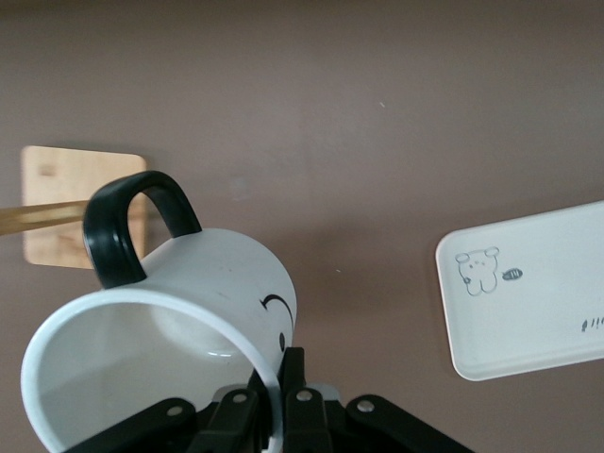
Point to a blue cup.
This photo doesn't show any blue cup.

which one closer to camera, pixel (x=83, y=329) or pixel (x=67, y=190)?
pixel (x=83, y=329)

